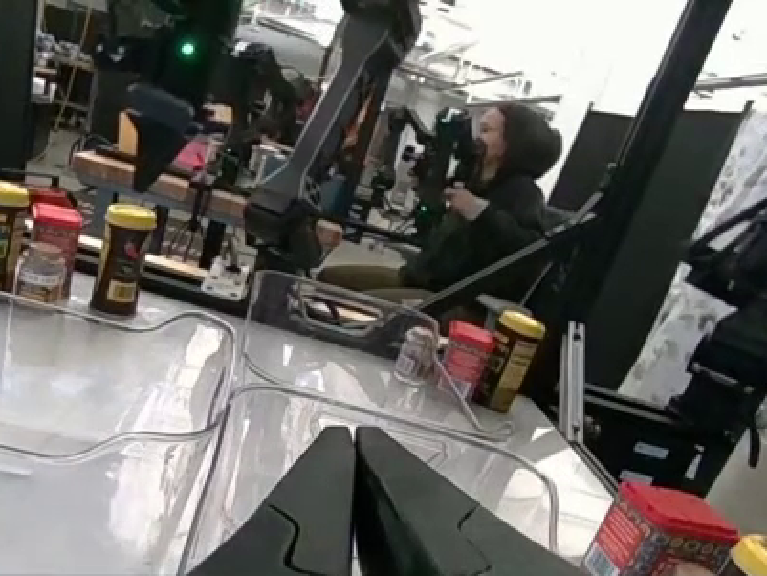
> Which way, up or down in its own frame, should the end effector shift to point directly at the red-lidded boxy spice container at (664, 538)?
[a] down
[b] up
[a] down
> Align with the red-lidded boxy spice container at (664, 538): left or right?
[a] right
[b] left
[a] right
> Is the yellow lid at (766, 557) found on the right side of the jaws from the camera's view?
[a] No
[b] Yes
[b] Yes
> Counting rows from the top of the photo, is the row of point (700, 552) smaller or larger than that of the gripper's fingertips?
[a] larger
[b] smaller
[a] larger
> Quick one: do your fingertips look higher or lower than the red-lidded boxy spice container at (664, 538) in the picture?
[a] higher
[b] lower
[a] higher
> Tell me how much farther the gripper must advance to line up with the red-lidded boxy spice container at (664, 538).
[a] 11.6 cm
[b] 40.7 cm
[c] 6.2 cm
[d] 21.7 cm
[d] 21.7 cm
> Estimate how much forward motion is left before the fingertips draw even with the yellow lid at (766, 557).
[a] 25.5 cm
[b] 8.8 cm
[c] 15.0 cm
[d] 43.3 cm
[c] 15.0 cm
